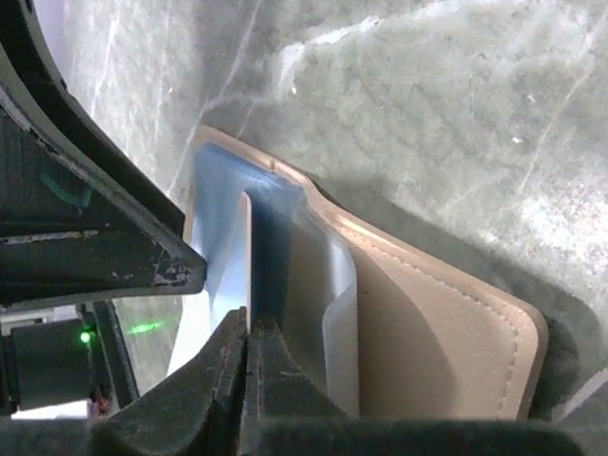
**Question:** How far is the surface at (130, 345) from the surface at (514, 200), in cm? Digits only.
**Answer:** 32.6

**Question:** Judge whether the surface at (130, 345) lies more than 68 centimeters away from the camera. Reply YES or NO.
**Answer:** NO

**Question:** Next, the distance between the surface at (446, 328) and the surface at (437, 363). (in cm) Digits only.
**Answer:** 0.8

**Question:** Determine whether the surface at (317, 324) or the surface at (237, 256) is closer to the camera.
**Answer:** surface at (317, 324)

**Question:** What distance is the surface at (468, 166) from the camera at, in cm? Digits only.
**Answer:** 10.7

**Question:** From where this photo was taken, how far away is the surface at (446, 328), in cm? Digits only.
**Answer:** 10.8

